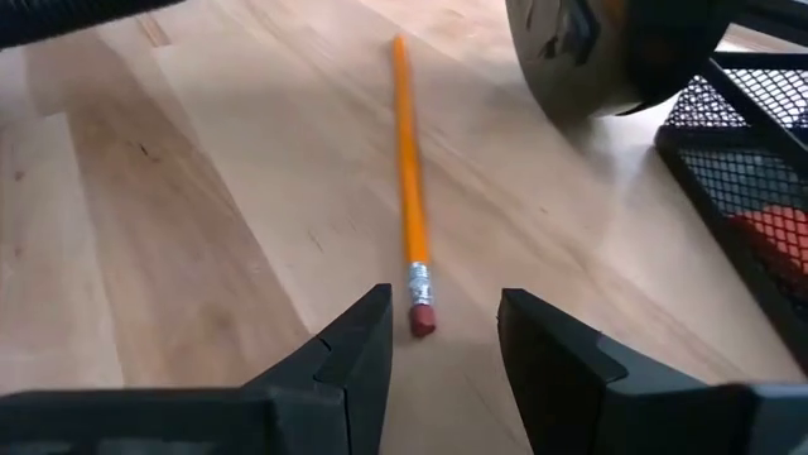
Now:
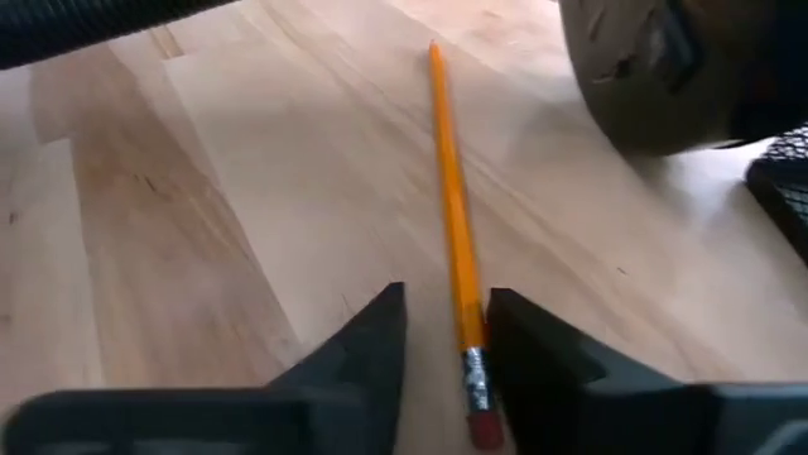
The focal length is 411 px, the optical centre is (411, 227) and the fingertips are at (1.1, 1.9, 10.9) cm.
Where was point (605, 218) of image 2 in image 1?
[539, 177]
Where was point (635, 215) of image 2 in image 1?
[564, 174]
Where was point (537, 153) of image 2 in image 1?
[486, 126]
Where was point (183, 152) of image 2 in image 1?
[171, 122]
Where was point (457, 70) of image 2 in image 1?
[419, 58]
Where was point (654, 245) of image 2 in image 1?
[578, 196]
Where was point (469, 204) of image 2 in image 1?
[422, 166]
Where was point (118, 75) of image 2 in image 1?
[109, 60]
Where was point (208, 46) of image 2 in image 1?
[192, 35]
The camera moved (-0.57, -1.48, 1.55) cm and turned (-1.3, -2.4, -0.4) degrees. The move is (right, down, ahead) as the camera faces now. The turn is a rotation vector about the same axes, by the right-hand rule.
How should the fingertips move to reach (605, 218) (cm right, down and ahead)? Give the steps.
In image 1: (539, 177)
Lens distortion: small
Corrected for the turn = (539, 177) rotated by (1.3, 2.4, 0.4) degrees = (559, 168)
Parallax in y = 168 − 218 = -50 px
Pixels from centre = 168 − 227 = -59 px
Depth = (focal length × move down − pixels from centre × move ahead) ÷ parallax = (411 × (-1.48) − (-59) × 1.55) ÷ (-50) = (-608.28 − (-91.45)) ÷ (-50) = -516.83 ÷ (-50) = 10.3 cm
Right of the camera = (x − centre x) × depth ÷ focal length = (605 − 411) × 10.3 ÷ 411 = 4.9 cm
Down from the camera = (y − centre y) × depth ÷ focal length = (218 − 227) × 10.3 ÷ 411 = -0.2 cm
Offset = (right, down, depth) − fingertips = (4.9, -0.2, 10.3) − (1.1, 1.9, 10.9) = (3.8, -2.1, -0.6) cm
Between the fingers? no
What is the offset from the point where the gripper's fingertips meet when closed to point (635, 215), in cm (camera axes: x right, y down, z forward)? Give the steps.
In image 1: (564, 174)
Lens distortion: small
Corrected for the turn = (564, 174) rotated by (1.3, 2.4, 0.4) degrees = (585, 165)
Parallax in x = 585 − 635 = -50 px
Pixels from centre = 585 − 411 = 174 px
Depth = (focal length × move right − pixels from centre × move ahead) ÷ parallax = (411 × (-0.57) − 174 × 1.55) ÷ (-50) = (-234.27 − 269.7) ÷ (-50) = -503.97 ÷ (-50) = 10.1 cm
Right of the camera = (x − centre x) × depth ÷ focal length = (635 − 411) × 10.1 ÷ 411 = 5.5 cm
Down from the camera = (y − centre y) × depth ÷ focal length = (215 − 227) × 10.1 ÷ 411 = -0.3 cm
Offset = (right, down, depth) − fingertips = (5.5, -0.3, 10.1) − (1.1, 1.9, 10.9) = (4.4, -2.2, -0.8) cm
Between the fingers? no
